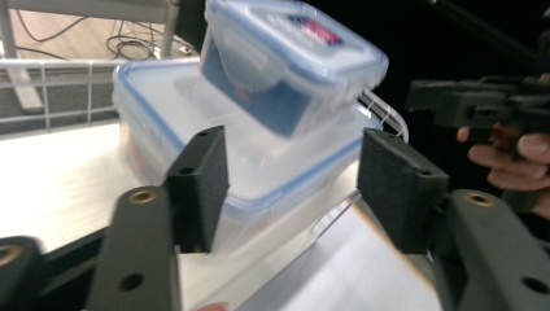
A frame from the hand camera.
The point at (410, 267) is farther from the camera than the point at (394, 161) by 44 centimetres.
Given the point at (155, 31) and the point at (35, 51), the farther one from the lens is the point at (155, 31).
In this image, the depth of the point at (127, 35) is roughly 212 centimetres.
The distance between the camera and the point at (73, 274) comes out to 6 centimetres.
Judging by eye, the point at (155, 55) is 208 centimetres from the camera.
